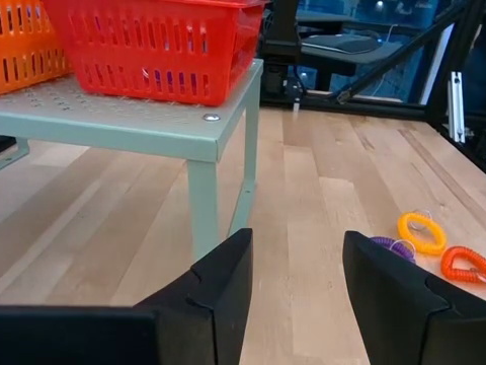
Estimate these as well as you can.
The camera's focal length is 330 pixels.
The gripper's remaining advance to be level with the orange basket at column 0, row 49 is 9.4 centimeters.
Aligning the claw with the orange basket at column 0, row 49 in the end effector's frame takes 15.5 centimeters left and 6.5 centimeters up.
